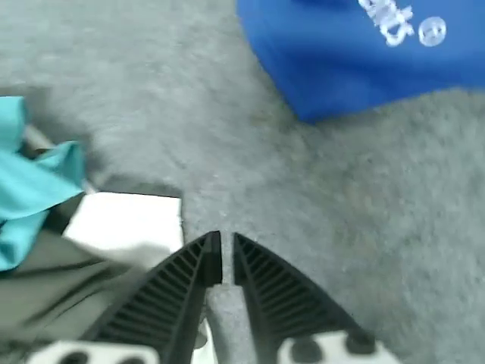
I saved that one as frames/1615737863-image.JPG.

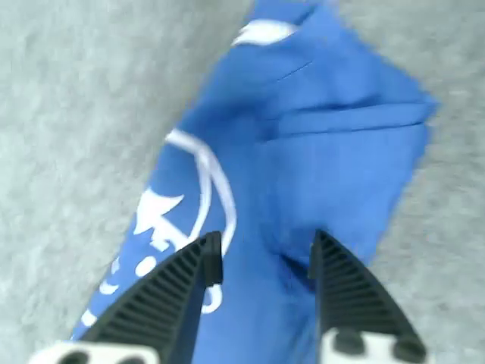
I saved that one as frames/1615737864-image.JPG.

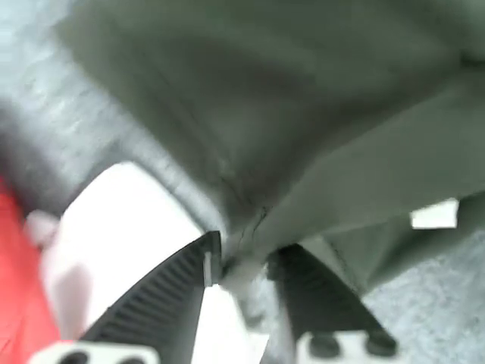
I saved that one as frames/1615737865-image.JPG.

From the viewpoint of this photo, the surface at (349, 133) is 5.3 in away.
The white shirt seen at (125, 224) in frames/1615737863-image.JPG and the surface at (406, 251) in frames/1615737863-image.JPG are 7.8 in apart.
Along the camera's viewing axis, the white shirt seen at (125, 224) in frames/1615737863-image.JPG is 9.5 in out.
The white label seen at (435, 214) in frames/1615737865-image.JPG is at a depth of 5.6 in.
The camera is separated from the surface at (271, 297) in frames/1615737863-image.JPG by 3.8 in.
